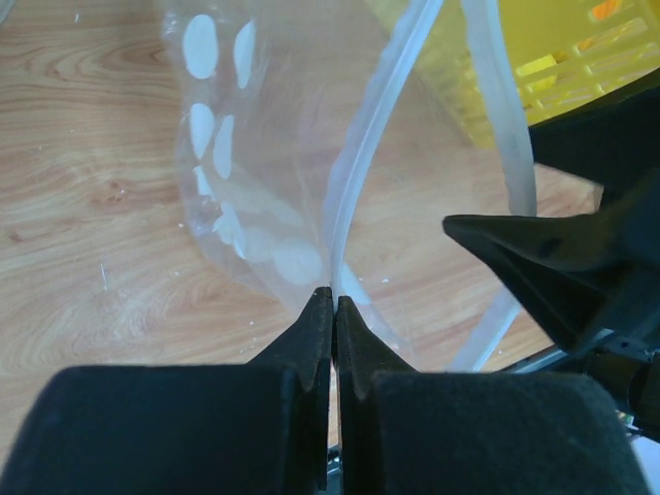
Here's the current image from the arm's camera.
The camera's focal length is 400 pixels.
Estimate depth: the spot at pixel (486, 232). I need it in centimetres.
Approximately 16.2 cm
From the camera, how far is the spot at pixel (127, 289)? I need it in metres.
Approximately 0.321 m
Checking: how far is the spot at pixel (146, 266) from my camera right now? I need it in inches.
Approximately 12.8 in
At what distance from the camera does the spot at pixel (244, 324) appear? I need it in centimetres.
Approximately 35.2 cm
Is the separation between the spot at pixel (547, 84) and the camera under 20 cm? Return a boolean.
False
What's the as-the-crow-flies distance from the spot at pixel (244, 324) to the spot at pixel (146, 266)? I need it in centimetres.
Approximately 9.4 cm
